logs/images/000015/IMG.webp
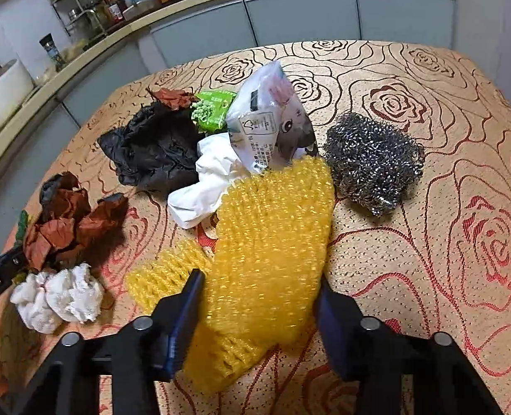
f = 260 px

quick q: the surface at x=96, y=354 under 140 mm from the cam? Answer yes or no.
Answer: Yes
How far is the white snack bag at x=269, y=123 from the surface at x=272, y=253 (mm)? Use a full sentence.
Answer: A string stretched from the white snack bag at x=269, y=123 to the surface at x=272, y=253 would measure 58 mm.
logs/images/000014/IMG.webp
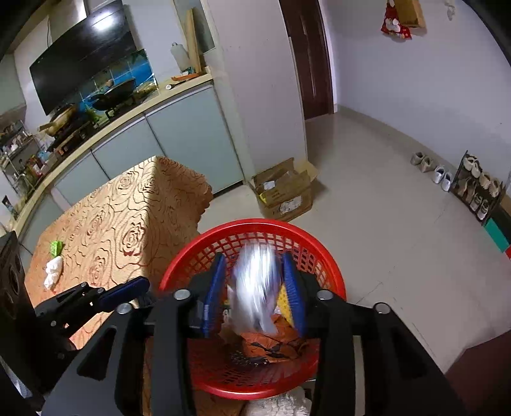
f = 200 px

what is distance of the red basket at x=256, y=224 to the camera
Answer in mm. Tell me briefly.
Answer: The red basket at x=256, y=224 sits 239 mm from the camera.
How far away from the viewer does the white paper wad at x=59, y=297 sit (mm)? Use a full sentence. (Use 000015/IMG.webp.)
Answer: The photo places the white paper wad at x=59, y=297 at a depth of 122 mm.
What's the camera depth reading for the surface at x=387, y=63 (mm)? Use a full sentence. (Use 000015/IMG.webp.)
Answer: The surface at x=387, y=63 lies at roughly 239 mm from the camera.
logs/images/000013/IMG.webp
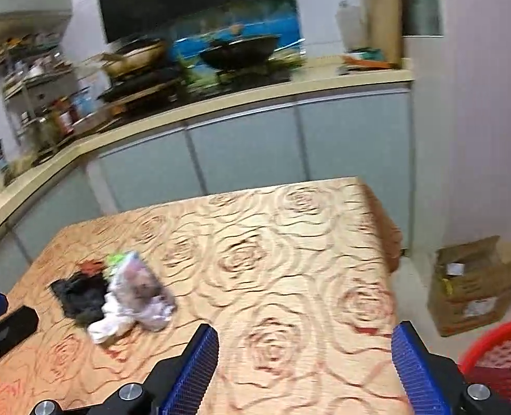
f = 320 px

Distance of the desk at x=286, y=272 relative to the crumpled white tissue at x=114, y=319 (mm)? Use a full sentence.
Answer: Measured point to point, the crumpled white tissue at x=114, y=319 and the desk at x=286, y=272 are 199 mm apart.
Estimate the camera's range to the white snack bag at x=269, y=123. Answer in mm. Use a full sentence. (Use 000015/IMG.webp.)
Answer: In camera coordinates, the white snack bag at x=269, y=123 has a depth of 111 mm.
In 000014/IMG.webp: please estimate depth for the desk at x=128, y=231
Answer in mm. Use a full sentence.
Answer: In camera coordinates, the desk at x=128, y=231 has a depth of 281 mm.
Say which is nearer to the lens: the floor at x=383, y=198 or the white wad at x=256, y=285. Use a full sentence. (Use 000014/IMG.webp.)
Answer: From the camera's viewpoint, the closer of the floor at x=383, y=198 and the white wad at x=256, y=285 is the white wad.
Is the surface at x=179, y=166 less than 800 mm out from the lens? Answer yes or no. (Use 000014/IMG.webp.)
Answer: Yes
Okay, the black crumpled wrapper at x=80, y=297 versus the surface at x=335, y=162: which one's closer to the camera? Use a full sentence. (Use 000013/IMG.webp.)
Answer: Looking at the black crumpled wrapper at x=80, y=297 and the surface at x=335, y=162, the camera sits closer to the black crumpled wrapper at x=80, y=297.
